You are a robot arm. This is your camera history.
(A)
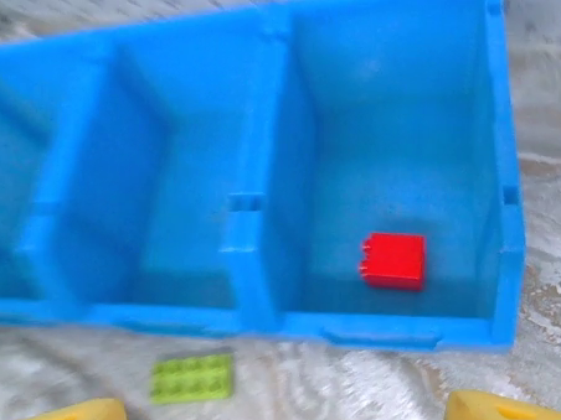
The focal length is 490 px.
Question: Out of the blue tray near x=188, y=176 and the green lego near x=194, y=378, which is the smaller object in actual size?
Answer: green lego

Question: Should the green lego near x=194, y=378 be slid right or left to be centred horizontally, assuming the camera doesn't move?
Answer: right

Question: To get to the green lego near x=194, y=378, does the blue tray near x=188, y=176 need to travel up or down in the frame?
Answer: down

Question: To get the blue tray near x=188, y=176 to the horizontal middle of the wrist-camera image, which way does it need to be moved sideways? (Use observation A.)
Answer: right

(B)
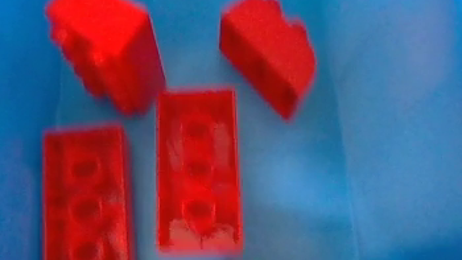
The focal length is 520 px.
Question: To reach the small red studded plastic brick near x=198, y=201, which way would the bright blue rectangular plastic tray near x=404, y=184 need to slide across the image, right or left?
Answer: left

